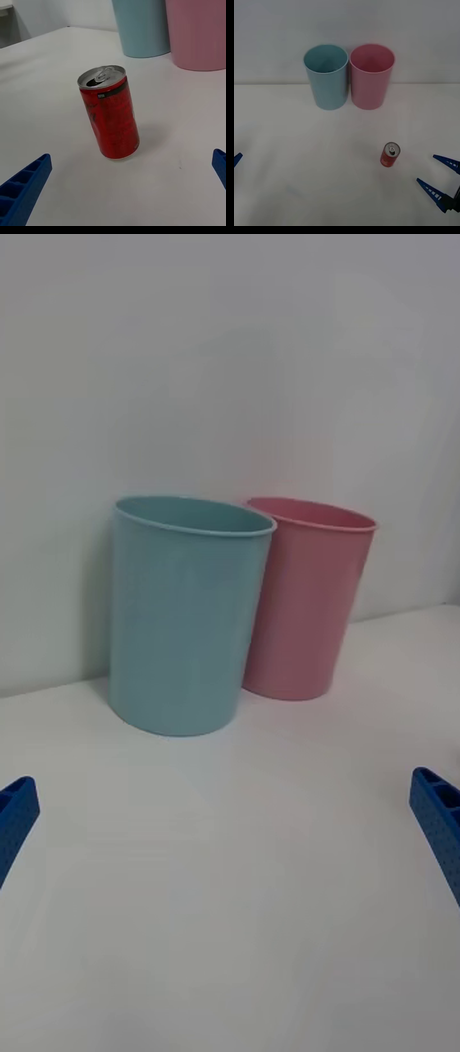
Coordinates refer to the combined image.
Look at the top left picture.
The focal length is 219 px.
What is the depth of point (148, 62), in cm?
50.8
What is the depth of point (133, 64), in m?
0.512
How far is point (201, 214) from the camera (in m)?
0.190
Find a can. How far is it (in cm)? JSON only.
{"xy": [110, 120], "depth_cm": 23.1}
